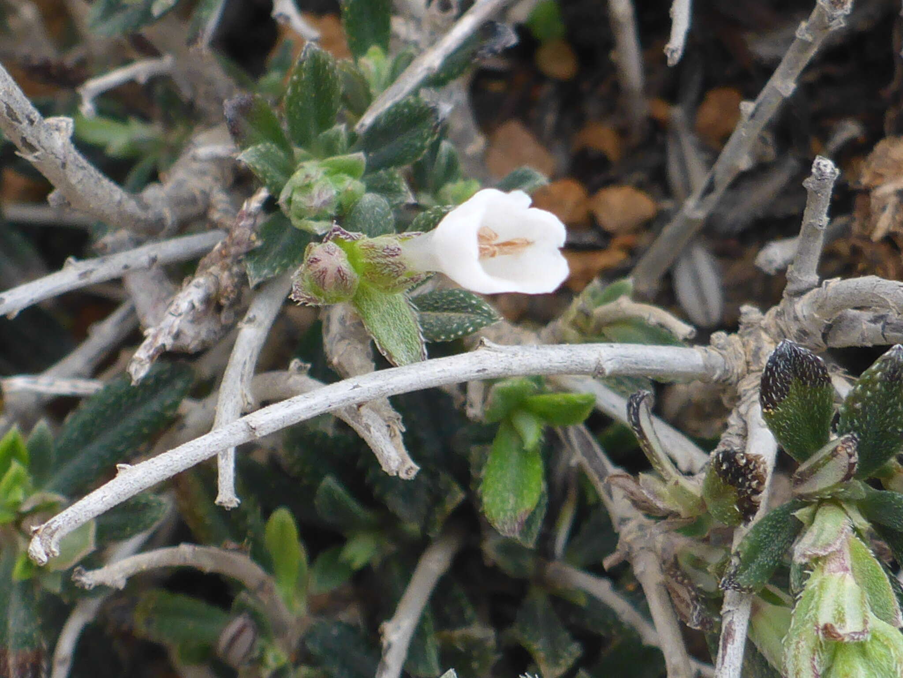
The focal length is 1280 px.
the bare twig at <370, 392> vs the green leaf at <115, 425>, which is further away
the green leaf
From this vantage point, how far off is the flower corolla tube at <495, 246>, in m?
about 0.097 m
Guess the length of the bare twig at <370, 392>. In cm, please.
about 5.1 cm
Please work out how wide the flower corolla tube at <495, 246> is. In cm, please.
about 0.8 cm
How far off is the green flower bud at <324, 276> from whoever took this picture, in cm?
about 9.4 cm
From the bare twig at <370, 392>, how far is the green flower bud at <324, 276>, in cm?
about 1.0 cm
